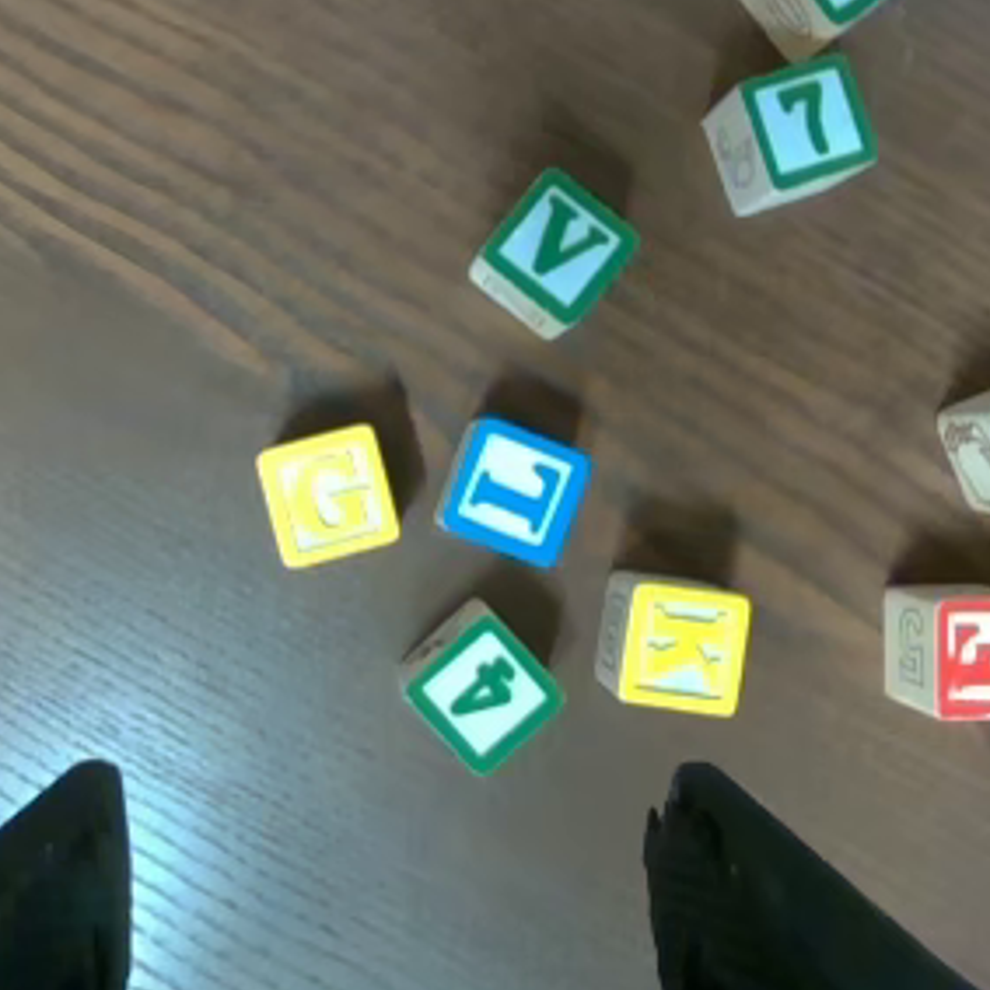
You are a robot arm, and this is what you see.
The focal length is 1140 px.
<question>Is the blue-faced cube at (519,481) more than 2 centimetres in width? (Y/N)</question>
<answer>Y</answer>
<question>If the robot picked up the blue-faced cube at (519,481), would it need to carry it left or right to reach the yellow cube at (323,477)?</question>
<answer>left</answer>
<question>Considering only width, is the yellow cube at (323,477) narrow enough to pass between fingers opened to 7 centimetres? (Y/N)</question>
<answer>Y</answer>
